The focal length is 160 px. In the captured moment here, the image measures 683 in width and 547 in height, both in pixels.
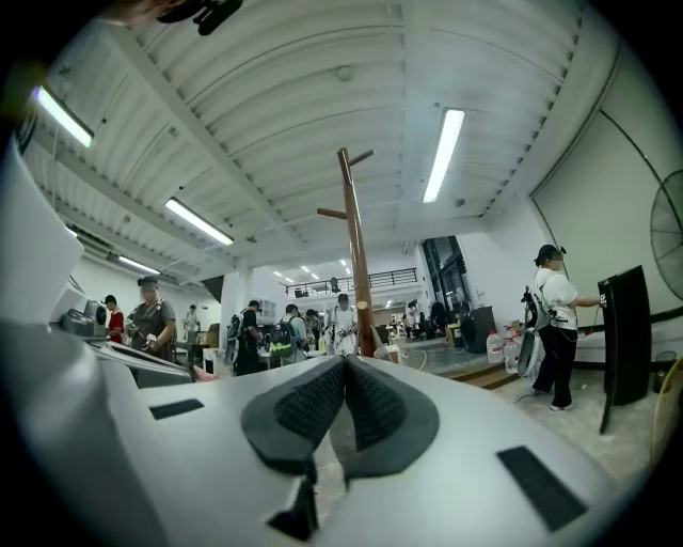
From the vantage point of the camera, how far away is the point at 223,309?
3.758m

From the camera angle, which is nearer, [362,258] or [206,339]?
[362,258]

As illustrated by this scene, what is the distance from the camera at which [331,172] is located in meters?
1.941

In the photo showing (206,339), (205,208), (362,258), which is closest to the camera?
(362,258)

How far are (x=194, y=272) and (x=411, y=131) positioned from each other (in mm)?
6377

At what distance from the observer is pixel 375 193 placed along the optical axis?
93.45 inches

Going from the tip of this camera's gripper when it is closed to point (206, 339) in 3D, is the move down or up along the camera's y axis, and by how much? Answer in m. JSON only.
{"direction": "down", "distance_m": 1.640}

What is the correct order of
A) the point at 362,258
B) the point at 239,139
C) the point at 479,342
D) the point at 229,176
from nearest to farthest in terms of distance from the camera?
the point at 362,258
the point at 239,139
the point at 229,176
the point at 479,342

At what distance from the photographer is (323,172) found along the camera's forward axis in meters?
1.933

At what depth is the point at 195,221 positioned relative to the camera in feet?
6.081

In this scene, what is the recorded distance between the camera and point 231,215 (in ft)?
7.876

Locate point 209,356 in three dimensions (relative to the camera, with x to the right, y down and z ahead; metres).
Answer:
(-2.868, 1.770, 2.655)

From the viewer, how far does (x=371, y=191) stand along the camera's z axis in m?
2.323

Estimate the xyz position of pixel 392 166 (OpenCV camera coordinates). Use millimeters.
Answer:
(661, -1452, 1883)

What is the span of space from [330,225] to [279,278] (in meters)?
2.864

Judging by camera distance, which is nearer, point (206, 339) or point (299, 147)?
point (299, 147)

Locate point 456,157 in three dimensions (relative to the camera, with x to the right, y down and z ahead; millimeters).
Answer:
(1566, -1613, 1667)

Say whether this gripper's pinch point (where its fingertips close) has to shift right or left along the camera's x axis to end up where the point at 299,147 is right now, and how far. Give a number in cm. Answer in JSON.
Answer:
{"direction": "left", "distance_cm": 50.0}

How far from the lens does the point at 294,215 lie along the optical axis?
105.44 inches

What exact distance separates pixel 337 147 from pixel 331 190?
2.256 ft

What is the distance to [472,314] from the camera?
2.824 m

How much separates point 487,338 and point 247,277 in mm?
5710

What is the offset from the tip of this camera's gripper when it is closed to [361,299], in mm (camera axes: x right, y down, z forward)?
(44, -1, 218)

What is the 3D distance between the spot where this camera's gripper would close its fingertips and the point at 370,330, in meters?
0.208

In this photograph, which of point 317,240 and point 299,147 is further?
point 317,240

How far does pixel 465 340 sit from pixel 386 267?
3904 mm

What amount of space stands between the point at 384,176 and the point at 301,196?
4.153ft
